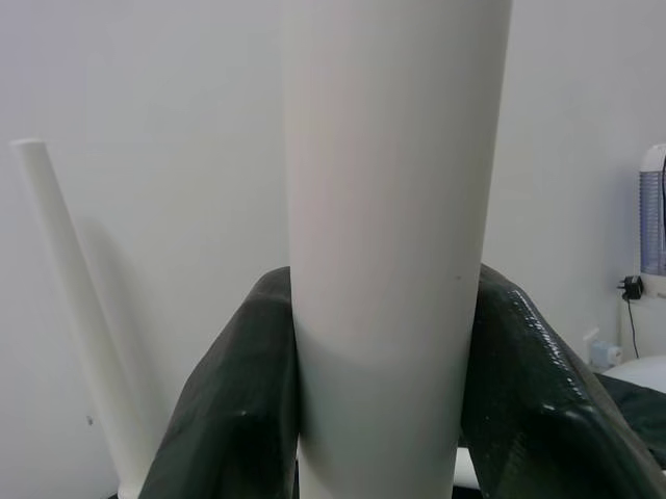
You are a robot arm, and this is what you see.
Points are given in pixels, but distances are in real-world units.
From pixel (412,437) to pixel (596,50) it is 0.955 m.
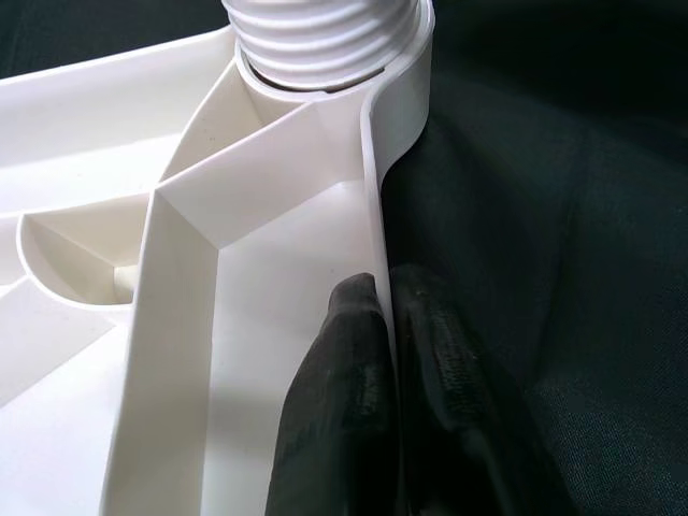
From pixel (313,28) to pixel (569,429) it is 0.098 m.
